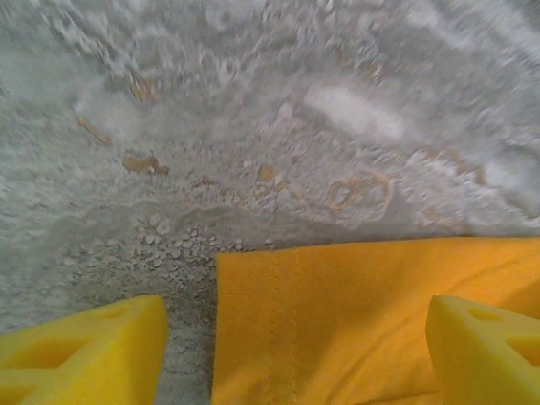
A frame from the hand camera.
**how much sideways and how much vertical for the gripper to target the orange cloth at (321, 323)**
Right 7 mm; down 13 mm.

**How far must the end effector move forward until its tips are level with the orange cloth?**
Roughly 11 mm.

